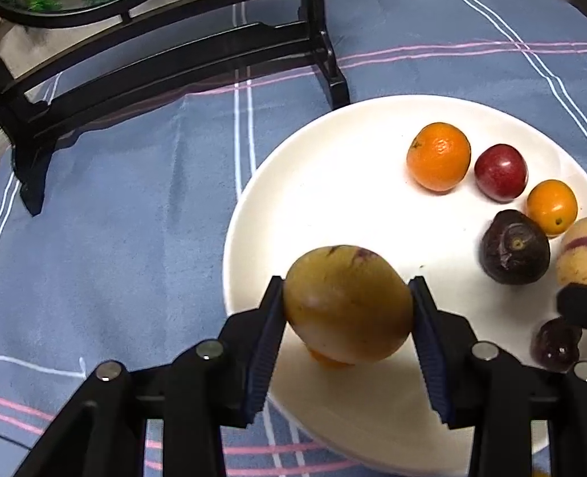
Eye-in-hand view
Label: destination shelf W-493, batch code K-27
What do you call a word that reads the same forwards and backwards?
A palindrome

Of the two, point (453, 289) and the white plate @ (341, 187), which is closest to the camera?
point (453, 289)

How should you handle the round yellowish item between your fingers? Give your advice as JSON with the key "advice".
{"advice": "Grip it gently but firmly around its sides so it doesn't slip or bruise, and lower it slowly before letting go."}

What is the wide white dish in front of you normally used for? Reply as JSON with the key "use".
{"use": "holding or serving food"}

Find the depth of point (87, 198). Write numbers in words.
twenty-eight centimetres

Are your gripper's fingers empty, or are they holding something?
They are holding a round, yellowish fruit-like object.

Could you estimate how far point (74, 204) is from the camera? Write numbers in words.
twenty-nine centimetres

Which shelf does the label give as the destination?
The label gives shelf W-493 as the destination.

